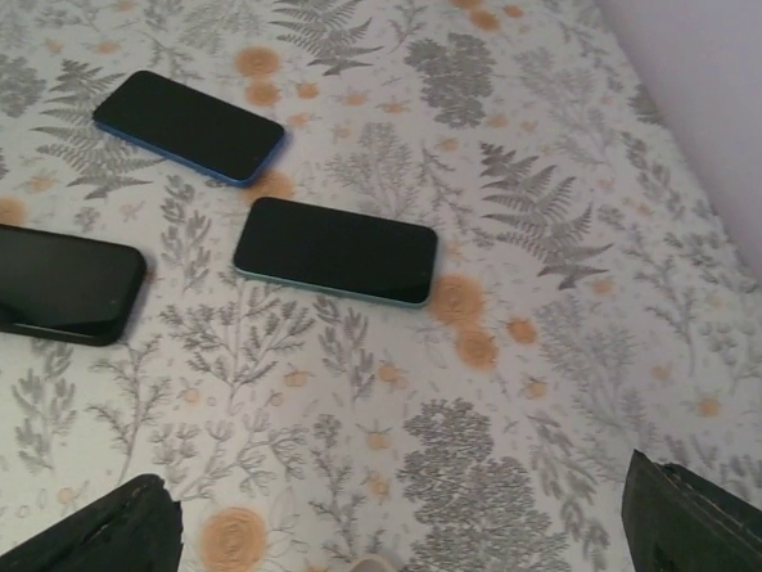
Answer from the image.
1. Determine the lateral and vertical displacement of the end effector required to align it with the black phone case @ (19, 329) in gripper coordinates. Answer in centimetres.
left: 26.0 centimetres and down: 9.7 centimetres
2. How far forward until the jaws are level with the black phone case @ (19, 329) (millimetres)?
approx. 240 millimetres
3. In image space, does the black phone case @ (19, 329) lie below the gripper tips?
no
